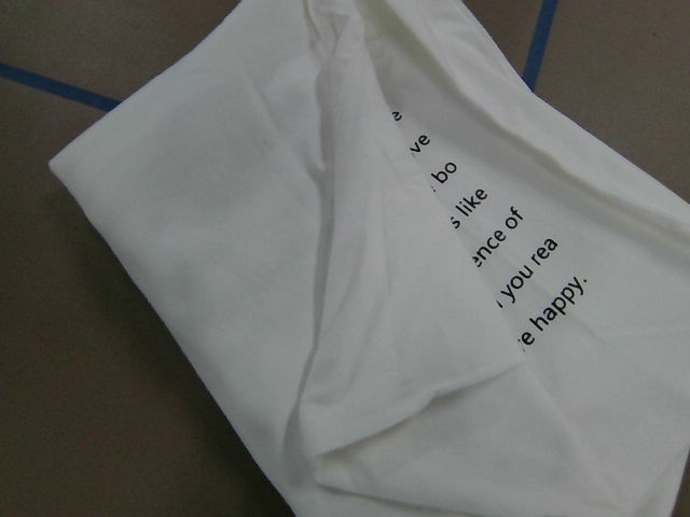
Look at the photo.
[request] Out of the point at (x=673, y=371) and the point at (x=498, y=29), which one is the farther away?
[reply] the point at (x=498, y=29)
[request] What distance separates the point at (x=486, y=442) from the camera, in mm? Roughly is fine.
[reply] 238 mm
[request] How far into the scene is the point at (x=389, y=461), counting from the camera, in mm? Roughly is fine.
[reply] 232 mm
[request] How far off is the point at (x=486, y=442) from the point at (x=389, y=461), in mm? Roughly is fine.
[reply] 48 mm
[request] What's the z-distance of the point at (x=121, y=379) from the camera, in mm? Roughly is fine.
[reply] 254 mm
